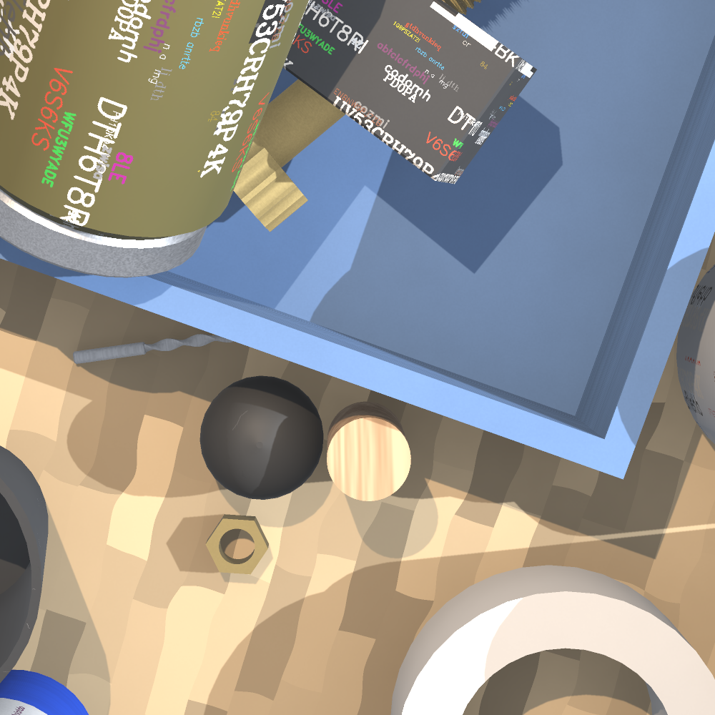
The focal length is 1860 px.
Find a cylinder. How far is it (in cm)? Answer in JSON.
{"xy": [367, 452], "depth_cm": 61.0}
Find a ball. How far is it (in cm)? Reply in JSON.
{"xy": [262, 437], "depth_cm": 62.2}
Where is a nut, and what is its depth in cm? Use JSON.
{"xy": [231, 563], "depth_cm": 65.8}
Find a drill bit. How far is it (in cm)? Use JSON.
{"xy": [142, 348], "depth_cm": 65.8}
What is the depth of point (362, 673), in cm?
67.2
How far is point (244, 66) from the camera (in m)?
0.527
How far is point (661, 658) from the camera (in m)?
0.624
